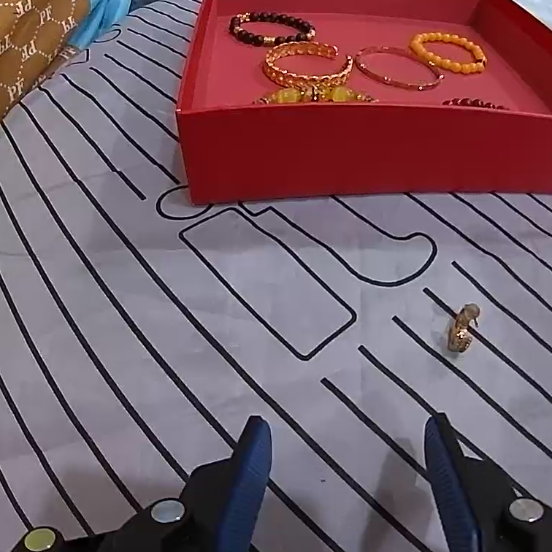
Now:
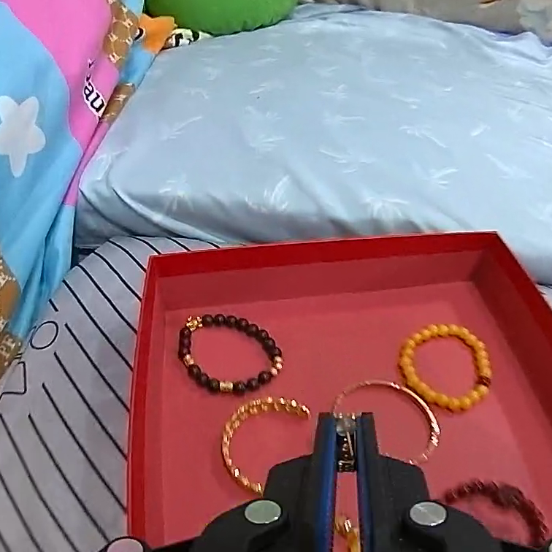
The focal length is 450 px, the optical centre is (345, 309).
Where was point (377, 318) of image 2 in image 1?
[393, 26]
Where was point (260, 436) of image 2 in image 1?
[296, 62]
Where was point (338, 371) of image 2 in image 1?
[361, 43]
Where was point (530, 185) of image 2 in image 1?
out of view
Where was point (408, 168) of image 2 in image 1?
out of view
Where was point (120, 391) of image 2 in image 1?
[177, 49]
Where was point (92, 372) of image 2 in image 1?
[151, 44]
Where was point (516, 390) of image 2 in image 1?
[510, 76]
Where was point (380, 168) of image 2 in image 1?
out of view
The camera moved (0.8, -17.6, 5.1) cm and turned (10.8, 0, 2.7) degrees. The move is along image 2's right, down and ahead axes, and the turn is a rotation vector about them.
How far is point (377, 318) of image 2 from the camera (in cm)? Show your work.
In image 1: (393, 26)
Lens distortion: too large to triangulate
Estimated depth ≈ 30.3 cm
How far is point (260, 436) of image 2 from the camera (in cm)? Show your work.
In image 1: (296, 62)
Lens distortion: too large to triangulate
Estimated depth ≈ 23.6 cm
